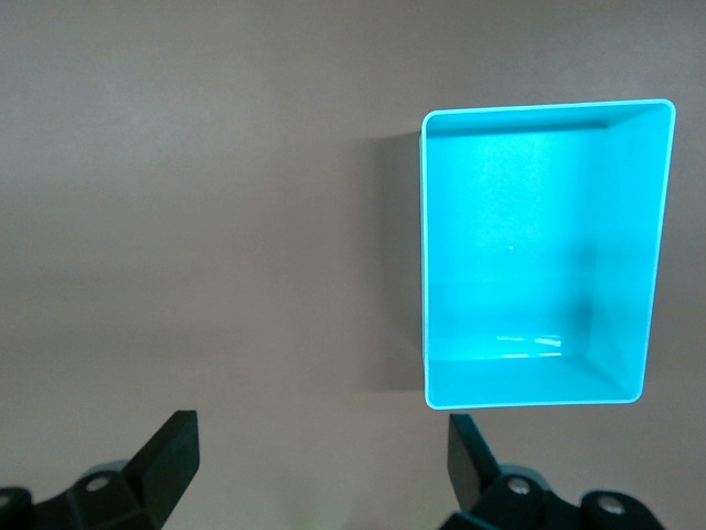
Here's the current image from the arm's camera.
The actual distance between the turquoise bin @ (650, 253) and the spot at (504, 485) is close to 17.1 in.
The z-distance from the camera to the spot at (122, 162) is 20.7 in.
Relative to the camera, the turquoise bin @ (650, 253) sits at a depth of 17.3 in.
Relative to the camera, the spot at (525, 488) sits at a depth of 4.0 in.
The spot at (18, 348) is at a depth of 23.2 in.
